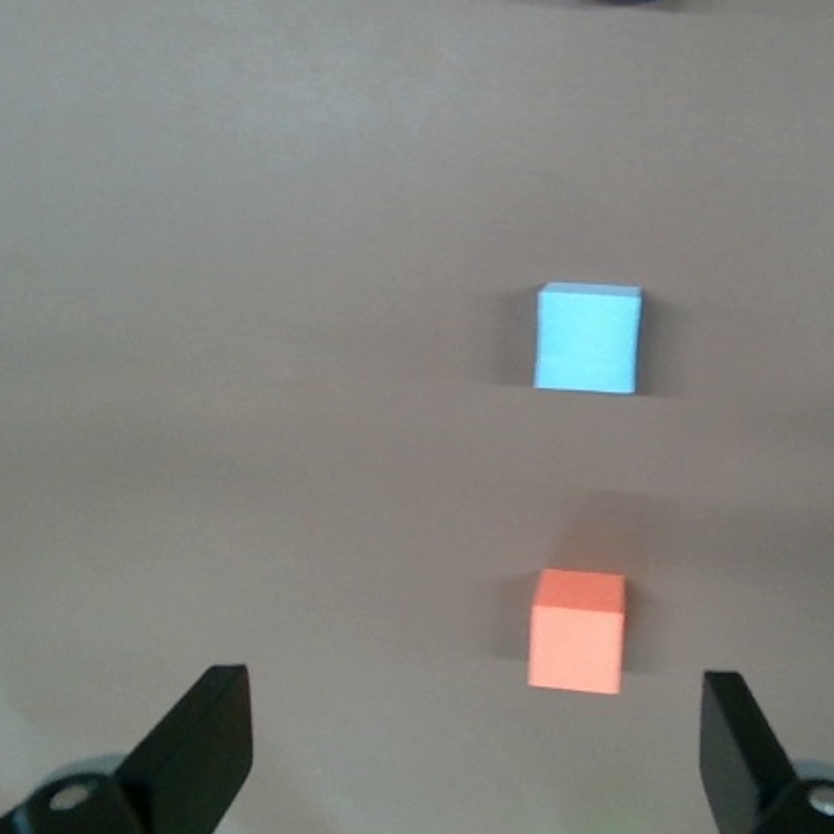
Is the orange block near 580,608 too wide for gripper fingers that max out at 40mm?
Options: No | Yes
Yes
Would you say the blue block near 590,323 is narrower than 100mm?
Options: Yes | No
Yes
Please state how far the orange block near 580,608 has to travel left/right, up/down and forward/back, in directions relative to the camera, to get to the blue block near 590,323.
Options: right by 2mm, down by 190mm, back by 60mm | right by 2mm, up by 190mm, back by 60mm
right by 2mm, up by 190mm, back by 60mm
